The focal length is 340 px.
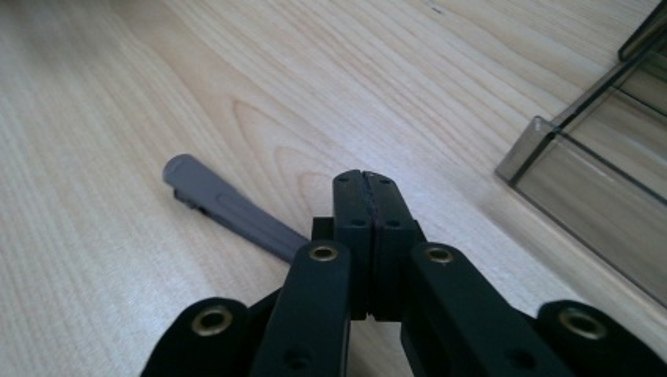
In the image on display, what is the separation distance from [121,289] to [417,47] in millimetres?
148

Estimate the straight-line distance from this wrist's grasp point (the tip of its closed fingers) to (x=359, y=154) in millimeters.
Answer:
23

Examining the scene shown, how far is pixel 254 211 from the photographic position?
0.11 m

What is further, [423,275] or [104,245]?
[104,245]

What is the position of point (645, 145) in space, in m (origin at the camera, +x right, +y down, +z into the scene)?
(0.113, -0.016, 0.123)

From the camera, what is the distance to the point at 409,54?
0.15 metres

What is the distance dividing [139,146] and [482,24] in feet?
0.53

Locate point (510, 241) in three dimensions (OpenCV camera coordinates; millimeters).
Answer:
(56, 17, 108)

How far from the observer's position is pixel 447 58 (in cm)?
15.0

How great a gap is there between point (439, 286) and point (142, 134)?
0.12 meters

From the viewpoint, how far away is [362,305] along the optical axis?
0.08m

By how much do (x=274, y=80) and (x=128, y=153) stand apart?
2.54 inches

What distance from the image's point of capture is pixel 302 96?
14.1cm

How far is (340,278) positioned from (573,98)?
13.2cm

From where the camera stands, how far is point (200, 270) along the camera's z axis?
4.18 inches

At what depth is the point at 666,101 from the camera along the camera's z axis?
0.13 meters

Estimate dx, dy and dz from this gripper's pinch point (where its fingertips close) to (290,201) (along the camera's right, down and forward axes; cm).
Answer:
(-2.3, -0.2, 0.5)

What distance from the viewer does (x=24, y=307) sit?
4.03 inches

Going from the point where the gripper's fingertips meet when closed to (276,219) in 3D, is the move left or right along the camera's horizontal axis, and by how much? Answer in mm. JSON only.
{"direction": "left", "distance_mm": 27}

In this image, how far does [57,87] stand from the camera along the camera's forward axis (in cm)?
14.9

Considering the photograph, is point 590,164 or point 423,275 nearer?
point 423,275

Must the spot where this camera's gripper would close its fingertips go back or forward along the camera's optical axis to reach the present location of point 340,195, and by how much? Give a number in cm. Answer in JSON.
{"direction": "back", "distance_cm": 2.6}

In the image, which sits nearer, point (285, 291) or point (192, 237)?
point (285, 291)

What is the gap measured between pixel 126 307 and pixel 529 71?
17.4cm

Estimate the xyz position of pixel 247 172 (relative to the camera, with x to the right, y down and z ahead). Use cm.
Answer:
(-3.1, -0.6, 12.4)

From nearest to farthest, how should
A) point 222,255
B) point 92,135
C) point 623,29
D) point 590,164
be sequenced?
point 590,164
point 222,255
point 92,135
point 623,29

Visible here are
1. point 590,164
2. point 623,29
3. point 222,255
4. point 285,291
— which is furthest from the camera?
point 623,29
